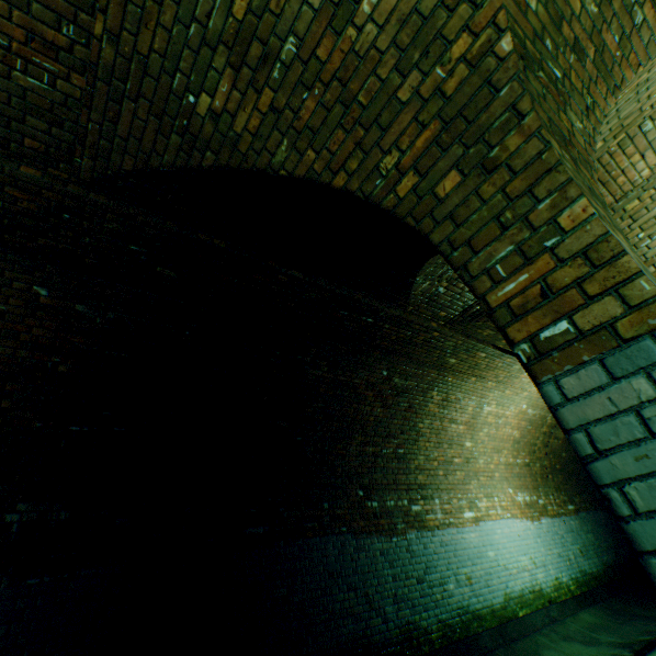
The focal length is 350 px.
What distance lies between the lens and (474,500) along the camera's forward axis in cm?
787

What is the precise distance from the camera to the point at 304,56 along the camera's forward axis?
2105 mm

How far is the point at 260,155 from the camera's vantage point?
8.18 ft

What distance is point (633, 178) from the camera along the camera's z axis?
3926mm

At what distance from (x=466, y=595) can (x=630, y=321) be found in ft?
23.8

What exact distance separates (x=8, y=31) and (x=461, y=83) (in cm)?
276

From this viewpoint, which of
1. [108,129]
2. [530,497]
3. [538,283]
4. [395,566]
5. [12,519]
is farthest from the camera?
[530,497]

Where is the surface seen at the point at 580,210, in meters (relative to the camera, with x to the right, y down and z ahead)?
(0.96, -0.45, 1.36)

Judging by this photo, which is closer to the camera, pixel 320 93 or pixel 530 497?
pixel 320 93

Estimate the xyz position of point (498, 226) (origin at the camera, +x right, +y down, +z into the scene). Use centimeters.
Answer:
(76, -45, 160)

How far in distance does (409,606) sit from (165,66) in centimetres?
736

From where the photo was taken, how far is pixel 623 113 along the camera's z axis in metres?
3.19

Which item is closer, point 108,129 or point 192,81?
point 192,81

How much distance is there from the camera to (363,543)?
18.6 feet

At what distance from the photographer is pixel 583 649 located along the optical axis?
241 inches

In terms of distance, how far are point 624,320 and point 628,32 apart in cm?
233

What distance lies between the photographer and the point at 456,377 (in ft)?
23.9

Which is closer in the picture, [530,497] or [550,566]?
[550,566]

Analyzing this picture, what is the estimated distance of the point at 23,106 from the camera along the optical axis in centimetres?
249

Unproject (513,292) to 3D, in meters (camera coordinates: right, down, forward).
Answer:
(0.78, -0.15, 1.50)

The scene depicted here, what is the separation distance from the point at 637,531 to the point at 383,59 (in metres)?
2.31

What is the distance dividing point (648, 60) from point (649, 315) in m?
2.52

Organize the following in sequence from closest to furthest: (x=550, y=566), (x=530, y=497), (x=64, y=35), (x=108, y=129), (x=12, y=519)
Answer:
(x=64, y=35) < (x=108, y=129) < (x=12, y=519) < (x=550, y=566) < (x=530, y=497)
